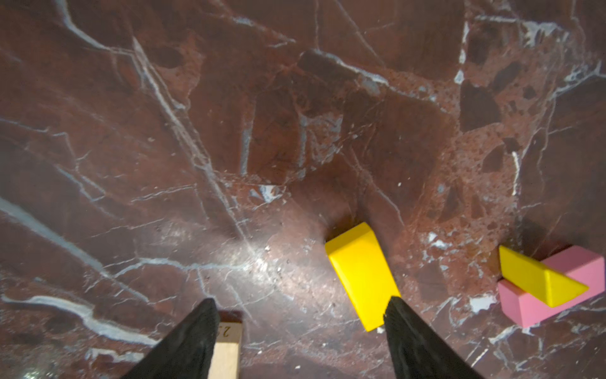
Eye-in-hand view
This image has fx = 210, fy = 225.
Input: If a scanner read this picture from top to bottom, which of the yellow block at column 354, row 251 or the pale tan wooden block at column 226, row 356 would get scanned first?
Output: The yellow block
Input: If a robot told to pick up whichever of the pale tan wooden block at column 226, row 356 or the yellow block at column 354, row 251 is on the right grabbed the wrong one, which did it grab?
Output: The pale tan wooden block
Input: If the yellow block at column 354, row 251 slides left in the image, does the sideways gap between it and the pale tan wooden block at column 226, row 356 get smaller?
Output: Yes
